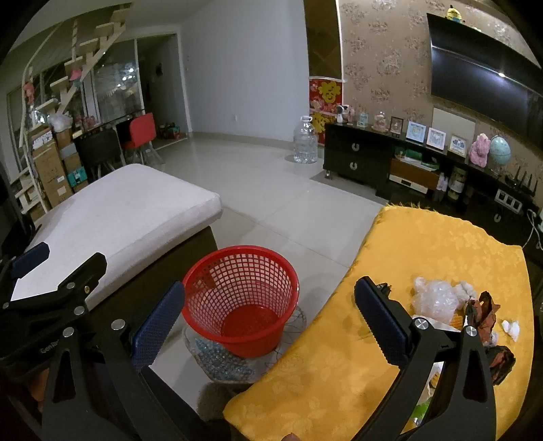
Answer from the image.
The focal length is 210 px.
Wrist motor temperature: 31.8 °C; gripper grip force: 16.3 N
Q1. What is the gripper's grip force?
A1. The gripper's grip force is 16.3 N.

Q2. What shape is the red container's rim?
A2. Round

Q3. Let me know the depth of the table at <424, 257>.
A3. Approx. 36.7 cm.

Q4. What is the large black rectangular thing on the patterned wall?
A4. A television

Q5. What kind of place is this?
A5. It is a room inside a home, with a staircase, a television and a long black cabinet.

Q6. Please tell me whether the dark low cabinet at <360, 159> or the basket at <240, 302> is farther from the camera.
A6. The dark low cabinet.

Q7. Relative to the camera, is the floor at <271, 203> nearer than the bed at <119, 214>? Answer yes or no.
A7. No.

